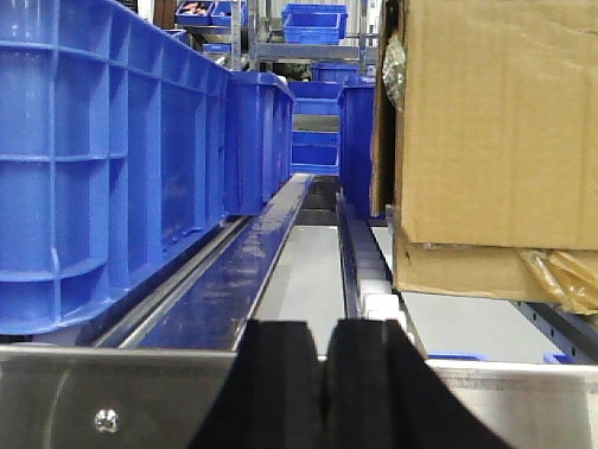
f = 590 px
Find a cardboard box and give the pixel.
Answer:
(x=547, y=114)
Where in the image can you see a blue crate?
Answer:
(x=72, y=151)
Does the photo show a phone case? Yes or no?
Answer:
No
Now determine: the surface at (x=132, y=153) or the surface at (x=590, y=427), which is farther from the camera?
Answer:
The surface at (x=132, y=153)
How far is the surface at (x=345, y=444) from me, looking through this camera in cm? Round it. Spell it out.
Answer:
Eight centimetres
how far away is the steel rail at pixel (x=84, y=423) from the camera in this shot
(Unit: cm) Round it. Spell it out.
Answer:
Twenty-three centimetres
